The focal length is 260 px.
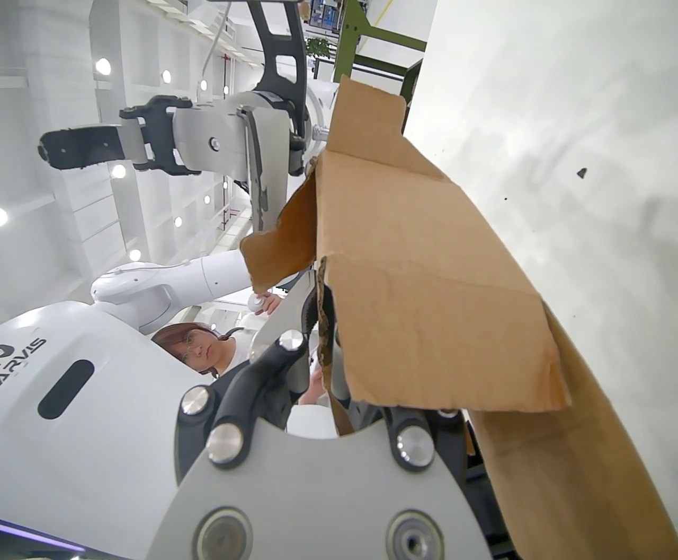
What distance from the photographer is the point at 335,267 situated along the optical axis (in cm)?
7.6

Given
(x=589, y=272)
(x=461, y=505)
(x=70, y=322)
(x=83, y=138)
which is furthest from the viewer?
(x=70, y=322)

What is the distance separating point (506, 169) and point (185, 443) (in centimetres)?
34.0

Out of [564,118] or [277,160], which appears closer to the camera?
[277,160]

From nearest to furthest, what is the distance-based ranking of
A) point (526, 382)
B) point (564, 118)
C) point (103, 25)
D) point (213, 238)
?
point (526, 382) → point (564, 118) → point (103, 25) → point (213, 238)

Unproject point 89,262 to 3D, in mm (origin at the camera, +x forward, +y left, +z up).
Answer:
(3475, 3533, 12)

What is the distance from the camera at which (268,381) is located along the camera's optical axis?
0.241ft

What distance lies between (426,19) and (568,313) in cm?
269.9

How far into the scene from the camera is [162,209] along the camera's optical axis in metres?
4.593

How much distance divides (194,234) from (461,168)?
627.9cm

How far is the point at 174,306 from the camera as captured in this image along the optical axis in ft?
1.578

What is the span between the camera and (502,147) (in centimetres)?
27.5

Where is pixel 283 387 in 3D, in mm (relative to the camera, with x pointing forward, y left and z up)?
(80, 16, -40)

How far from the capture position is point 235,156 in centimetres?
16.2

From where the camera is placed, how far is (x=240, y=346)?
2.948 ft

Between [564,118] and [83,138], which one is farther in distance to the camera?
[564,118]

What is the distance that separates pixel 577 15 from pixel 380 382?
33.6 cm

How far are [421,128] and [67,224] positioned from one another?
4.726m

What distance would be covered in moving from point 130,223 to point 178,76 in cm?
285.2

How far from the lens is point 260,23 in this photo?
0.167 m

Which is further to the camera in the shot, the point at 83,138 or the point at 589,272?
the point at 589,272

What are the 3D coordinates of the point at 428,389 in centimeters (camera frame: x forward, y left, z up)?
(6.5, -2.5, -3.3)

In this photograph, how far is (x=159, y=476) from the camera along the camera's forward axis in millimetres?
249
